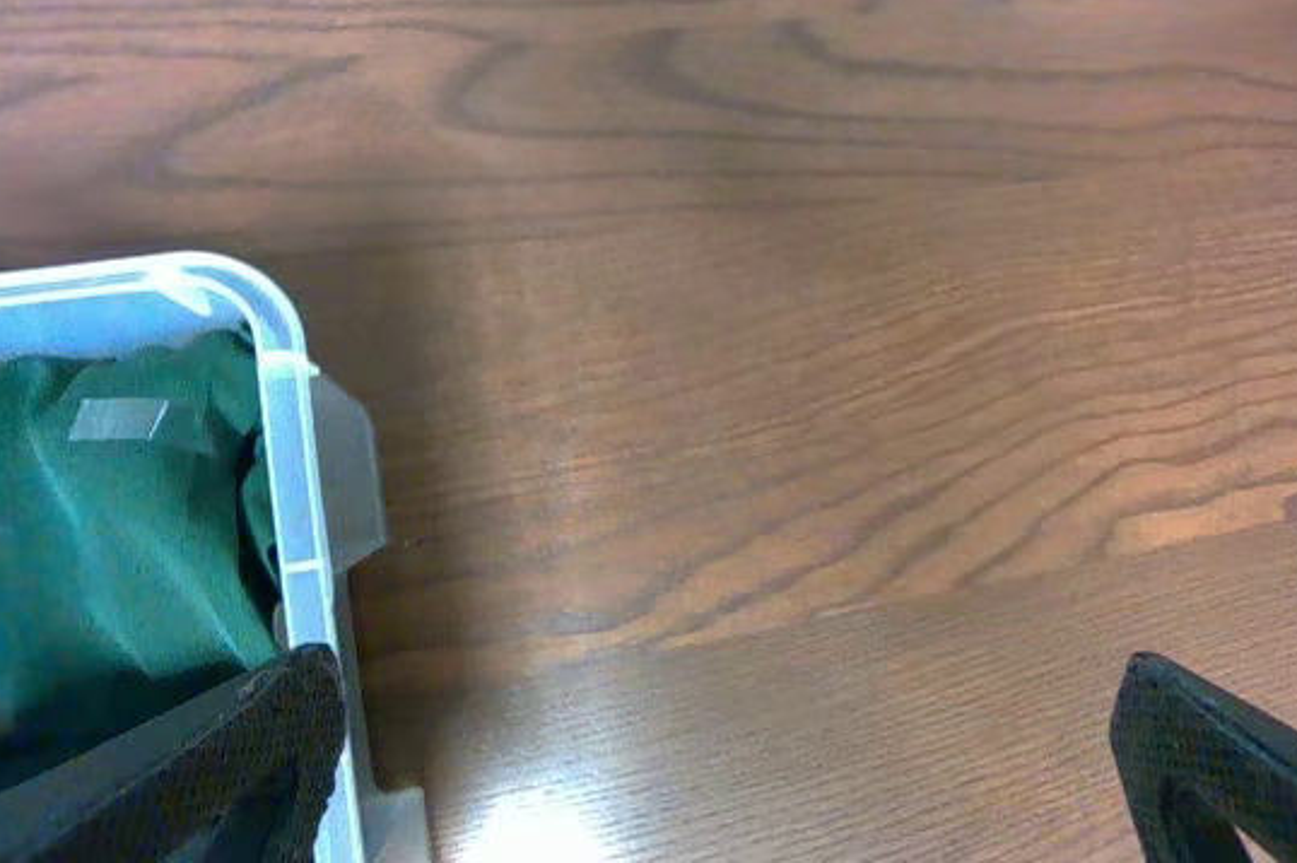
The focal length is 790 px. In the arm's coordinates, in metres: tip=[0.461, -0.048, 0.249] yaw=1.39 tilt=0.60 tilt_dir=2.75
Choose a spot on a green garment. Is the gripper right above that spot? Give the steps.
Green garment: at (107, 526)
Spot straight below the gripper: (646, 592)
Error right in the image ≈ -0.150 m
Error up in the image ≈ 0.024 m
Image right, in the arm's axes = (cos(yaw), sin(yaw)) = (cos(1.39), sin(1.39)) = (0.180, 0.984)
Image up, in the arm's axes = (-sin(yaw), cos(yaw)) = (-0.984, 0.180)
Move = error right × image right + error up × image up = -0.150 × (0.180, 0.984) + 0.024 × (-0.984, 0.180) = (-0.051, -0.143) m
New position = tip + move = (0.461, -0.048) + (-0.051, -0.143) = (0.410, -0.191) m
Distance to move = √((-0.051)² + (-0.143)²) = 0.152 m
Lined up (within 0.02 m)? 0.152 ≥ 0.02, so no
